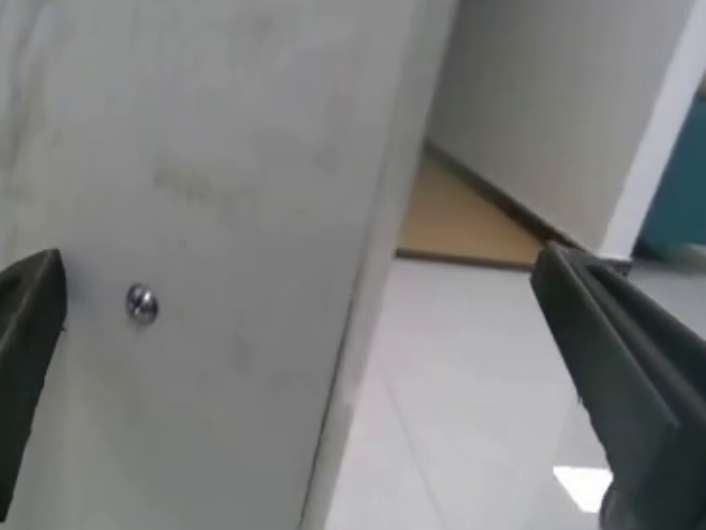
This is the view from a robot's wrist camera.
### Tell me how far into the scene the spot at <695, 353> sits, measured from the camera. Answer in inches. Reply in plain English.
About 3.9 in from the camera.

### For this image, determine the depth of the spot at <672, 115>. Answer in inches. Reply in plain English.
It's 68.8 in away.

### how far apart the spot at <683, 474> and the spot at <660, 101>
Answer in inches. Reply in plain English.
Close to 72.1 in.

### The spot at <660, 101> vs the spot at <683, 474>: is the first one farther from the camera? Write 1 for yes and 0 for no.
1

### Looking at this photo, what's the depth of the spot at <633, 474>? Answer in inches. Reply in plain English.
About 3.9 in.

